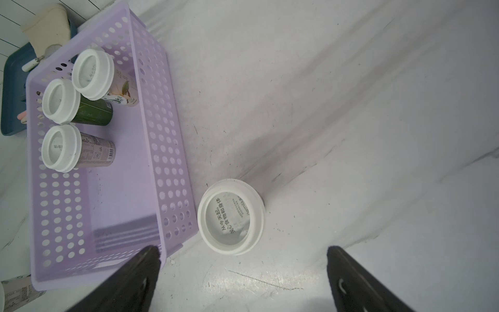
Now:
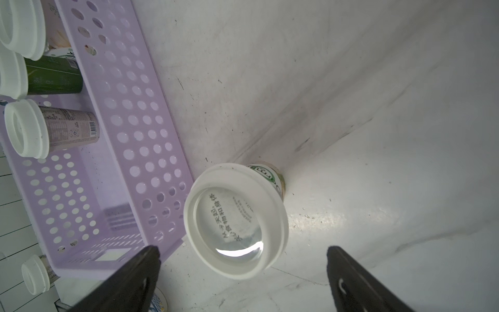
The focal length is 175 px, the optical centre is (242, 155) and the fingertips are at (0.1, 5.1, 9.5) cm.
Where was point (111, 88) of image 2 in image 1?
[153, 115]
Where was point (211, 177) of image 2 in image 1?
[219, 186]
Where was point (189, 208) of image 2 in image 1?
[202, 208]
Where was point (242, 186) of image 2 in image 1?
[240, 191]
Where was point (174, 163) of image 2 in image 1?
[183, 184]
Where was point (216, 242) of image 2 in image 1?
[216, 234]
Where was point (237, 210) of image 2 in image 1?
[234, 208]
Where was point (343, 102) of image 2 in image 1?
[301, 152]
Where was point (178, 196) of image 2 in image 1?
[183, 209]
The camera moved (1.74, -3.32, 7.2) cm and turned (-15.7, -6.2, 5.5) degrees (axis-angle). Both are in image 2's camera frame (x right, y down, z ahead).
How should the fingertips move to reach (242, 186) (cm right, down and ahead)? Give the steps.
Same point in image 1: (240, 191)
Lens distortion: small
Corrected for the turn = (240, 191) rotated by (15.7, 6.2, -5.5) degrees = (260, 142)
Disparity in y = 142 - 186 = -44 px
Pixels from centre = 142 - 155 = -13 px
Depth = (focal length * move down - pixels from centre * move ahead) / disparity = (175 * (-3.32) - (-13) * 7.2) / (-44) = (-581 - (-93.6)) / (-44) = -487.4 / (-44) = 11.1 cm
Right of the camera: about 0.0 cm
Down from the camera: about 1.8 cm
Offset = (right, down, depth) - fingertips = (0.0, 1.8, 11.1) - (0.1, 5.1, 9.5) = (-0.1, -3.3, 1.6) cm
Between the fingers? no
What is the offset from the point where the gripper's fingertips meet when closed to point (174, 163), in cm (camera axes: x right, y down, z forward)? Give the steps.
Same point in image 1: (183, 184)
Lens distortion: small
Corrected for the turn = (183, 184) rotated by (15.7, 6.2, -5.5) degrees = (205, 140)
Disparity in x = 205 - 174 = 31 px
Pixels from centre = 205 - 242 = -37 px
Depth = (focal length * move right - pixels from centre * move ahead) / disparity = (175 * 1.74 - (-37) * 7.2) / 31 = (304.5 - (-266.4)) / 31 = 570.9 / 31 = 18.4 cm
Right of the camera = (x - centre x) * depth / focal length = (174 - 242) * 18.4 / 175 = -7.1 cm
Down from the camera = (y - centre y) * depth / focal length = (163 - 155) * 18.4 / 175 = 0.8 cm
Offset = (right, down, depth) - fingertips = (-7.1, 0.8, 18.4) - (0.1, 5.1, 9.5) = (-7.2, -4.3, 8.9) cm
Between the fingers? no
